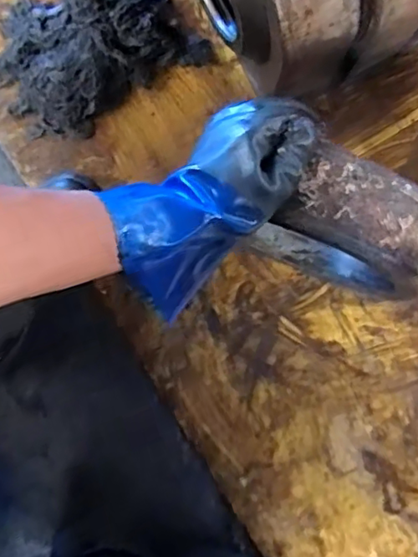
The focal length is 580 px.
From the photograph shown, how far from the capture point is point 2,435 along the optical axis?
2.516ft

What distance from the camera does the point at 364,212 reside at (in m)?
0.473

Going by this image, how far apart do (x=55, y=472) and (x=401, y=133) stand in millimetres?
598

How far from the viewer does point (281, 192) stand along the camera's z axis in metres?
0.456

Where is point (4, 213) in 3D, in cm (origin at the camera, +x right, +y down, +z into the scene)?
(-12.2, -4.0, 35.4)

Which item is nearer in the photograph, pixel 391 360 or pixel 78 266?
pixel 78 266

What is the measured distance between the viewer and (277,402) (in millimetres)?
727

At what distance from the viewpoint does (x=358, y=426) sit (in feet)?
2.381

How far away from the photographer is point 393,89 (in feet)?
2.438

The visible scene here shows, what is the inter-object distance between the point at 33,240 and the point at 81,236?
0.033 m

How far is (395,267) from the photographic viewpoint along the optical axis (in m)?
0.490

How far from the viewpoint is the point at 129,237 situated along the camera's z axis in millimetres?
416

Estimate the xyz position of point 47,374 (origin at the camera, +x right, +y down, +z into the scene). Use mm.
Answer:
(-192, 110, 741)

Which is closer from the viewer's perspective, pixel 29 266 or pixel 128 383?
pixel 29 266

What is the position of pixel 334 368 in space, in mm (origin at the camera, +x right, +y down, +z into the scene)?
(155, 107, 724)

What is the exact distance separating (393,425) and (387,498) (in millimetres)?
80

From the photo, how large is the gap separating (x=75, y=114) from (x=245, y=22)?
269 millimetres

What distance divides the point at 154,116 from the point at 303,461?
46.7 cm

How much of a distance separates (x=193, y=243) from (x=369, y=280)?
10.57 inches

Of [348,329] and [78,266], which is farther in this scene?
[348,329]

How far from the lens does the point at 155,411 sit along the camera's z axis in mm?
717
